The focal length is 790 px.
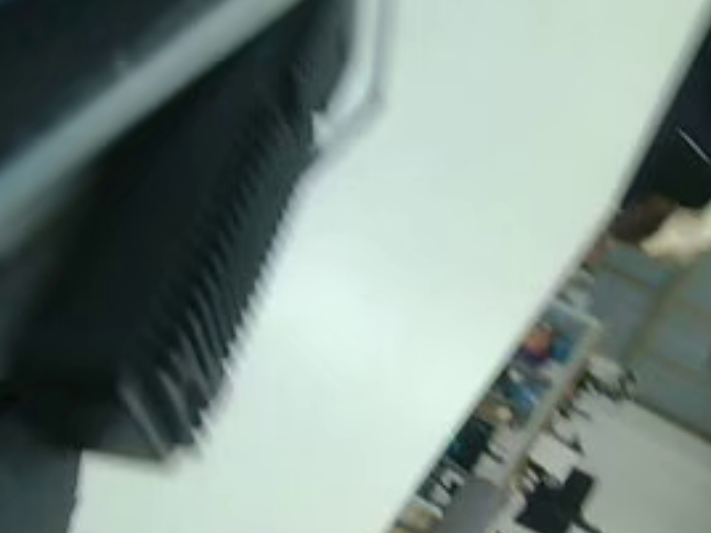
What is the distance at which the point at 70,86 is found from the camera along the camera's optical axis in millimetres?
101

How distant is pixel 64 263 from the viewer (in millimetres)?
106

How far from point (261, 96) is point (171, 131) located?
1.6 cm

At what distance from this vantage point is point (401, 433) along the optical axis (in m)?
0.525

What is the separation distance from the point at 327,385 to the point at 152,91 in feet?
0.754

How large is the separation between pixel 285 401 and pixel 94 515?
0.100m

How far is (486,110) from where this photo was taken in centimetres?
33.6

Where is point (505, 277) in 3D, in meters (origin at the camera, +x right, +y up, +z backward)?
(0.109, -0.008, -0.576)

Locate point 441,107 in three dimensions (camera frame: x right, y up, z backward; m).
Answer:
(0.030, 0.054, -0.287)

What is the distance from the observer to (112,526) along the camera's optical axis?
21.7cm

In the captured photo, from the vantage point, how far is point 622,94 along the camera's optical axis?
2.035 ft

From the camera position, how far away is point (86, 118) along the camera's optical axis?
0.103 meters

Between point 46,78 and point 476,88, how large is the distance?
0.753 feet

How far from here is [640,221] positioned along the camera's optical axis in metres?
2.989

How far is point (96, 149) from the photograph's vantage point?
107 mm

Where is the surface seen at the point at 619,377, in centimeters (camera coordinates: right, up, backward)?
(195.6, -81.5, -570.6)
